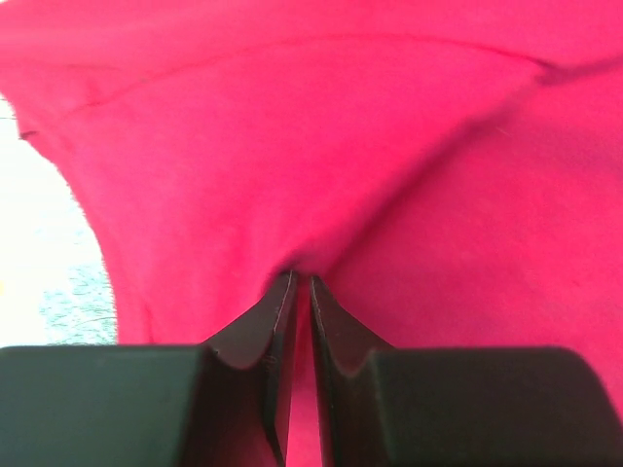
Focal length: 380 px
Prompt: Depth reading at the surface at (x=409, y=91)?
Response: Looks like 13.2 cm.

Prompt: What's the depth of the surface at (x=151, y=135) in this frame?
Response: The camera is 17.8 cm from the surface at (x=151, y=135).

Prompt: Which one is more distant from the lens: the surface at (x=55, y=253) or the surface at (x=478, y=63)?
Response: The surface at (x=55, y=253), it's more distant.

Prompt: What's nearer the camera in this picture, the surface at (x=337, y=114) or the surface at (x=84, y=51)?
Response: The closer one is the surface at (x=337, y=114).

Prompt: Checking: how far is the surface at (x=278, y=363) from the surface at (x=478, y=63)?
Response: 11.0 cm

